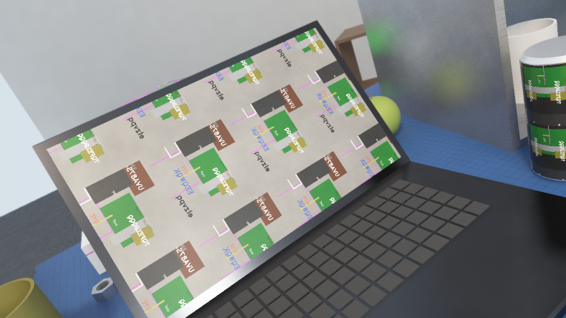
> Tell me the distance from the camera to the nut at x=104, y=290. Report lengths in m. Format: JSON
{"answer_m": 0.461}
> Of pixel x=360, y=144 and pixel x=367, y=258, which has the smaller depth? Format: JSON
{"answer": "pixel x=367, y=258"}
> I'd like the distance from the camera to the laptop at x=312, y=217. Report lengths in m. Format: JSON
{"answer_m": 0.426}
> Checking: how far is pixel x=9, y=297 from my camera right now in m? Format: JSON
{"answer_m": 0.373}
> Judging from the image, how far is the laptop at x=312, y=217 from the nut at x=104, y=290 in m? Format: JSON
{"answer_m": 0.256}
